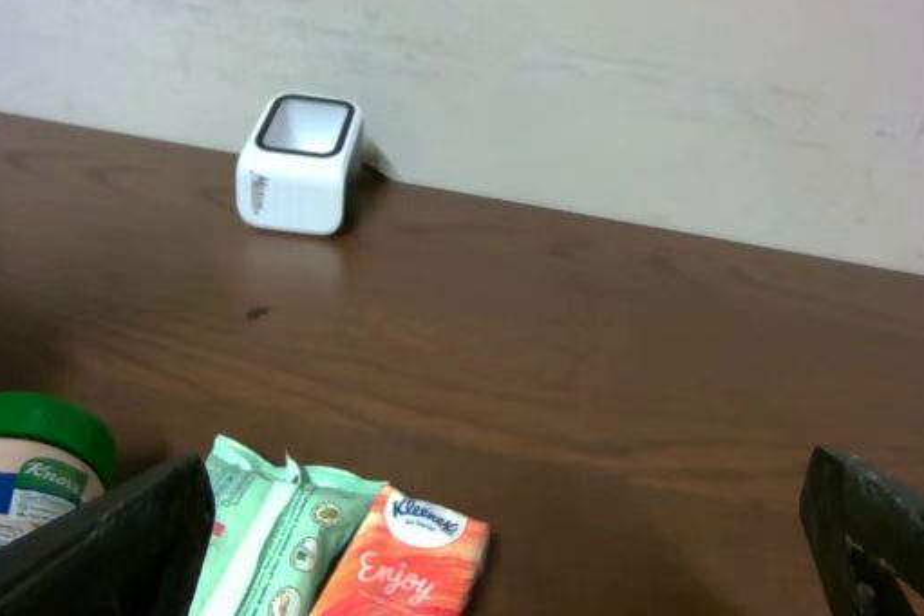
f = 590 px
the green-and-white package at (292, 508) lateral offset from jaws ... Left: 8.3 cm
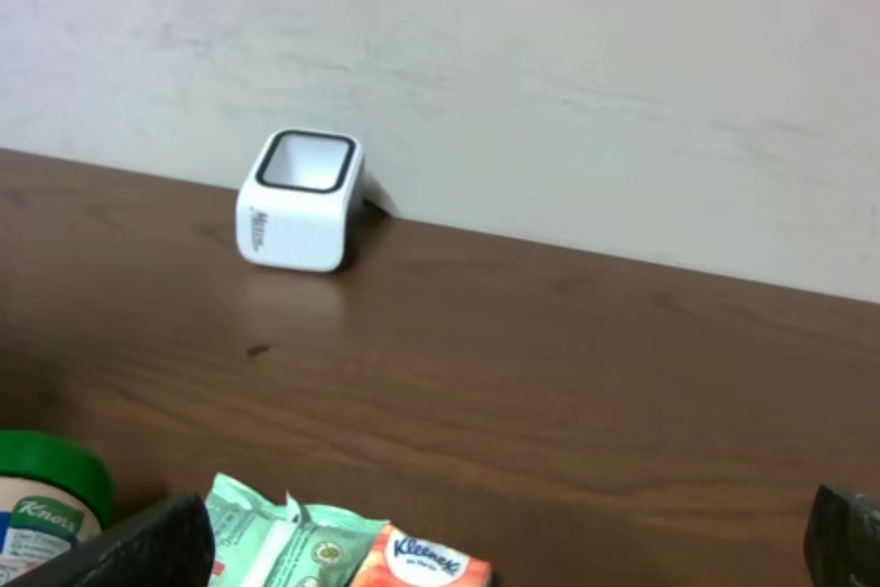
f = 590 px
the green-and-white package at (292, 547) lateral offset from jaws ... Left: 8.3 cm
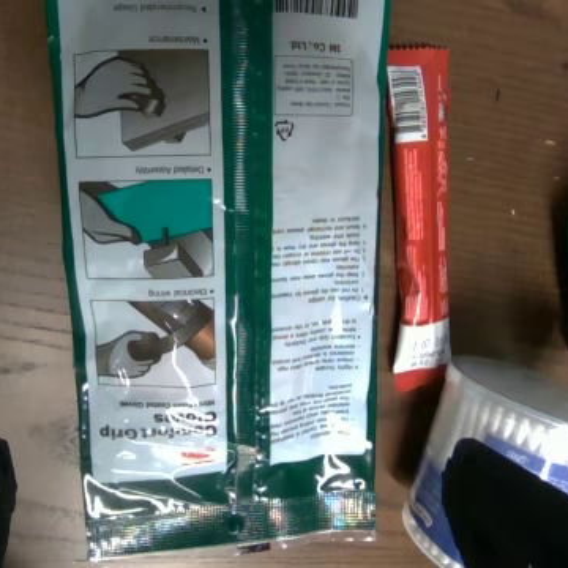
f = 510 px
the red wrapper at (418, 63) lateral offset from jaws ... Right: 8.3 cm
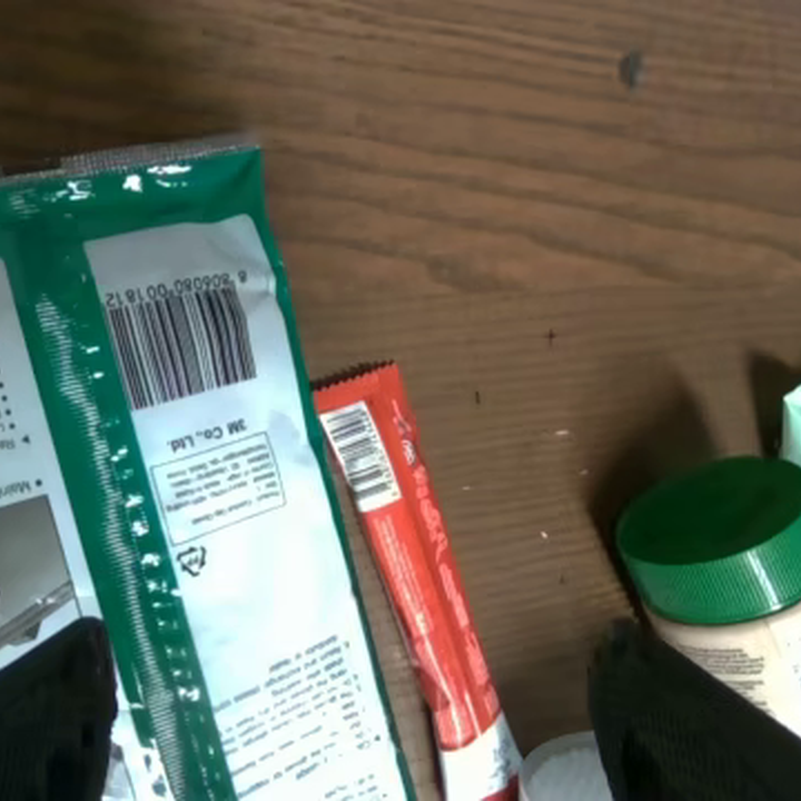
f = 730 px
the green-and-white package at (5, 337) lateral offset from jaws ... Left: 8.5 cm
